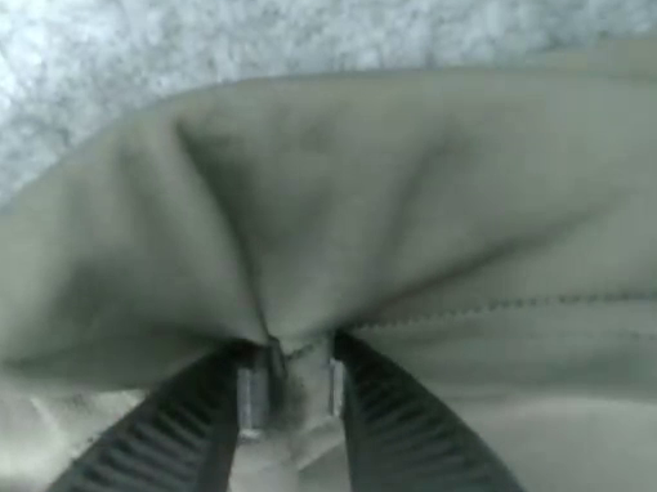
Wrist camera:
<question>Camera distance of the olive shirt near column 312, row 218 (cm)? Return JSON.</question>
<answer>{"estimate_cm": 10.5}</answer>
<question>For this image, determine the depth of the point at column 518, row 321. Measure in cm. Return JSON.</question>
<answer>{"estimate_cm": 11.7}</answer>
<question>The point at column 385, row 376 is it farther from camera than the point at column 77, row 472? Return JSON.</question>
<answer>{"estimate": true}</answer>
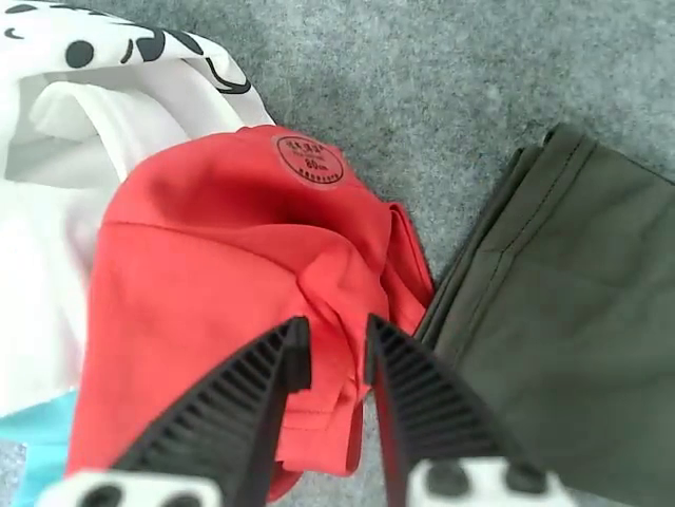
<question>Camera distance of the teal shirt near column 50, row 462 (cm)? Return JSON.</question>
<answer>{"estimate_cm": 17.2}</answer>
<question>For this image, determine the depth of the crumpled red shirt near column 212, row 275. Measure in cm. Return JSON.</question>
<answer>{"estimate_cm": 13.6}</answer>
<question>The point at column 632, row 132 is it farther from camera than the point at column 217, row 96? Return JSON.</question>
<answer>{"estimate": true}</answer>
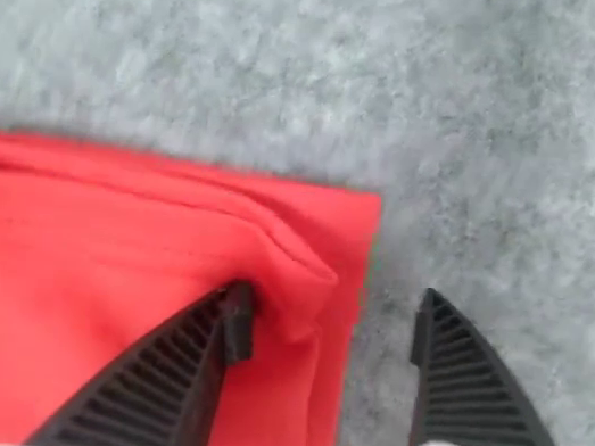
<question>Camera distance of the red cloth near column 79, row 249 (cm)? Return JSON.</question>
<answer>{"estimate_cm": 10.9}</answer>
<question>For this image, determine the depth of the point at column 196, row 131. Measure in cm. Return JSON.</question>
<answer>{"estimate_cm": 11.2}</answer>
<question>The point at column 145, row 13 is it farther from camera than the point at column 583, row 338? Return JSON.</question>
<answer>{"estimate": false}</answer>
